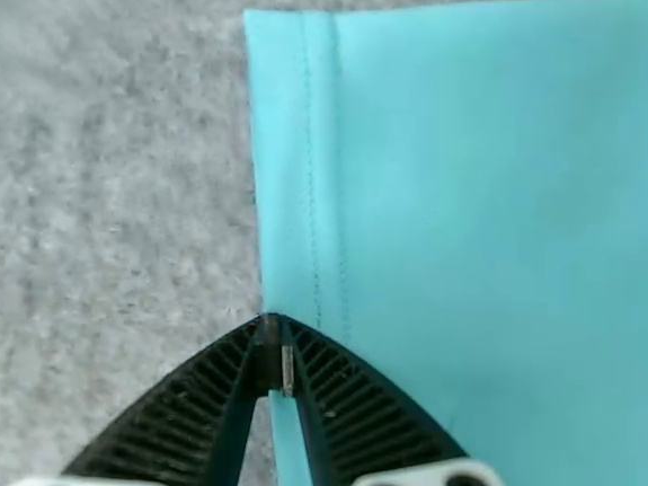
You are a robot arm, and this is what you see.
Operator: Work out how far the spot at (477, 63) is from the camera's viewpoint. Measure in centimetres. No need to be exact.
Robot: The estimated depth of the spot at (477, 63) from the camera is 12 centimeters.
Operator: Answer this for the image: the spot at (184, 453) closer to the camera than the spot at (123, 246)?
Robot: Yes.
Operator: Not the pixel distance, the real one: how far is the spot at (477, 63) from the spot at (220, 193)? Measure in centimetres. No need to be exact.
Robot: A straight line from the spot at (477, 63) to the spot at (220, 193) would be 7 centimeters long.
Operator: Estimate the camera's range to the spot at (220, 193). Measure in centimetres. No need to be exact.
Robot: The photo places the spot at (220, 193) at a depth of 12 centimeters.
